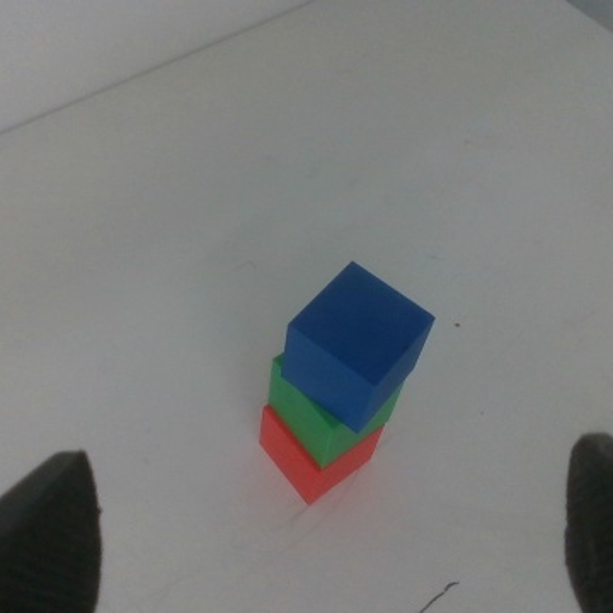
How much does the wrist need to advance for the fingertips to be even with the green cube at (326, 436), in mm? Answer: roughly 241 mm
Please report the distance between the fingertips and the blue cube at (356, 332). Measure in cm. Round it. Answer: roughly 24 cm
